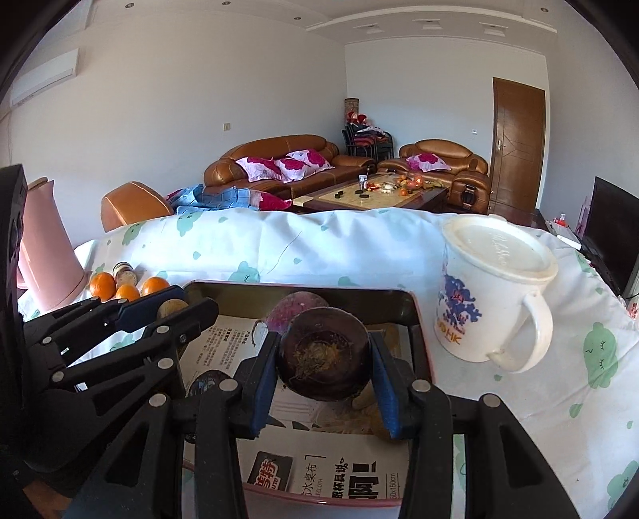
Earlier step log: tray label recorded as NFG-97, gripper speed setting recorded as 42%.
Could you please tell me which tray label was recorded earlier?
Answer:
NFG-97
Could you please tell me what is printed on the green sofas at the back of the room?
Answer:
The sofas are actually brown rather than green, and they look plain, with patterned cushions on them.
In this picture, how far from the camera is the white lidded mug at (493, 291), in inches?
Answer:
4.9
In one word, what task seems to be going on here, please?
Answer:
Grasping
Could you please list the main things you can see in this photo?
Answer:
Gripper, newspaper-lined tray, lidded mug, orange fruits, sofas, cushions, door
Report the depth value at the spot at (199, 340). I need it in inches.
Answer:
7.9
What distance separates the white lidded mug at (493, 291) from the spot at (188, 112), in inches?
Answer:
114.2
